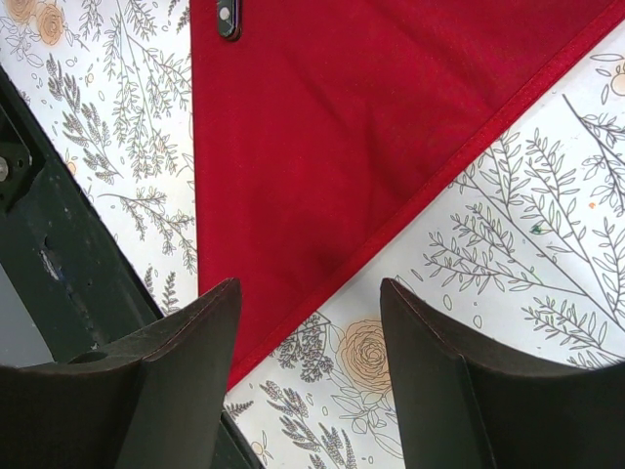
jaw tip to the red cloth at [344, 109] distance = 9 cm
